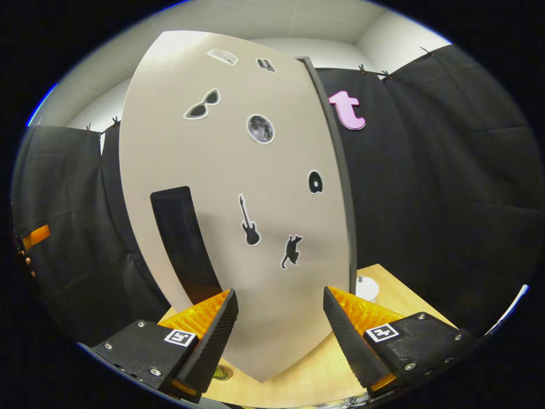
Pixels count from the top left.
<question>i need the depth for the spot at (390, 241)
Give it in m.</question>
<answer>0.881</answer>
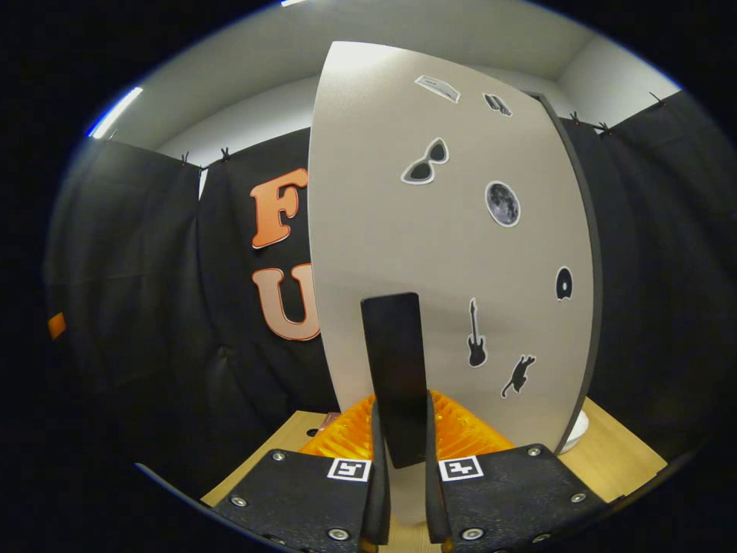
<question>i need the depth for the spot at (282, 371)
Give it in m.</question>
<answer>0.918</answer>
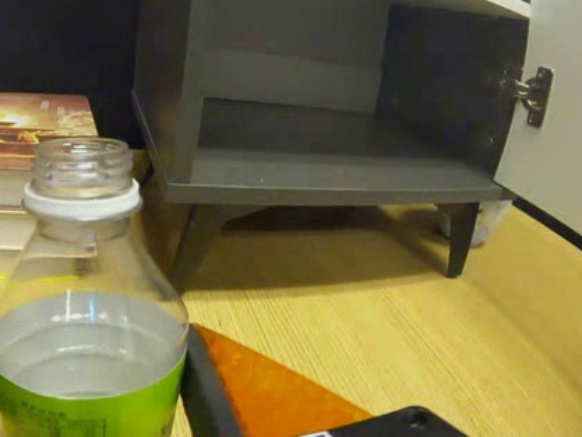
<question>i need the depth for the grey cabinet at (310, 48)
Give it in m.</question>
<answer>0.536</answer>
